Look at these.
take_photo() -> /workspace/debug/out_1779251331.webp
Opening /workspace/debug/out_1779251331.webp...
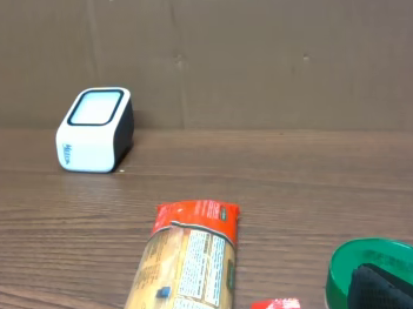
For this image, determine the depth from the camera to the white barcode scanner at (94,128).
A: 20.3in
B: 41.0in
A
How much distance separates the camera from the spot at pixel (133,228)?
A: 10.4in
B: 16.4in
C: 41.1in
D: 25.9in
B
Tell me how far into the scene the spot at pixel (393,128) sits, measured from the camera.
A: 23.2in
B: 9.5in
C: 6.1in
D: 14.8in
A
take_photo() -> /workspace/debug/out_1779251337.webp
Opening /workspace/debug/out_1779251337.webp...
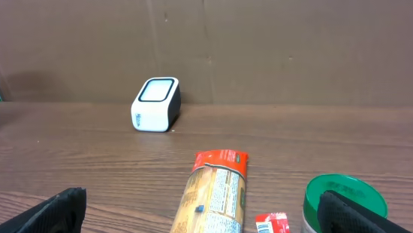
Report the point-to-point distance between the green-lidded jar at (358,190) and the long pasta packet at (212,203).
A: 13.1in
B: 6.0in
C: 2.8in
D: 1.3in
B
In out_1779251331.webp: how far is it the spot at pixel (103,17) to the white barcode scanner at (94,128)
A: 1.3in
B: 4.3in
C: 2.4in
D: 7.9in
D
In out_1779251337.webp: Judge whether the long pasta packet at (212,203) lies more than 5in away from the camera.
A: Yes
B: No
A
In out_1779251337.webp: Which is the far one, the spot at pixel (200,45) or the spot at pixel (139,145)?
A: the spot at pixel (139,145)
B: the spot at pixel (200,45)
B
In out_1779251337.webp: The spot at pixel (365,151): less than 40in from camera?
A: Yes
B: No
A
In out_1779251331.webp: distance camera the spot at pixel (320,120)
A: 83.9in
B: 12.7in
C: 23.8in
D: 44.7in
C
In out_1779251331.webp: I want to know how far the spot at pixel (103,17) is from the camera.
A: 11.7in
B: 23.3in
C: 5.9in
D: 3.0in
B
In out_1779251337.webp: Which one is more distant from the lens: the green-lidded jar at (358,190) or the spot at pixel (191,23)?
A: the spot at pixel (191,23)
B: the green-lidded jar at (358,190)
A
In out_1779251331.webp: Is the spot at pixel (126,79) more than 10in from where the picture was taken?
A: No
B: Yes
B
